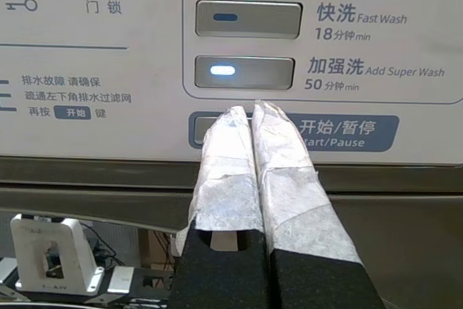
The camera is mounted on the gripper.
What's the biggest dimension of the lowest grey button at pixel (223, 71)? About 1.2 inches
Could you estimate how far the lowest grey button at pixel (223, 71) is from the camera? About 5.1 inches
